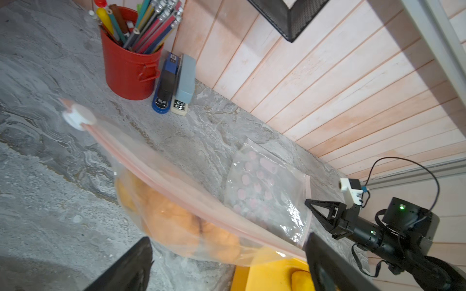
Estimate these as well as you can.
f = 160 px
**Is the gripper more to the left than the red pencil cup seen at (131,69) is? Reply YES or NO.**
NO.

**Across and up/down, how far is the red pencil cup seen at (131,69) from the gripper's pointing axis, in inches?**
Left: 6.4 in, then up: 3.0 in.

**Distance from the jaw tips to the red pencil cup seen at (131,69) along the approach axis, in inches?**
9.5 in.

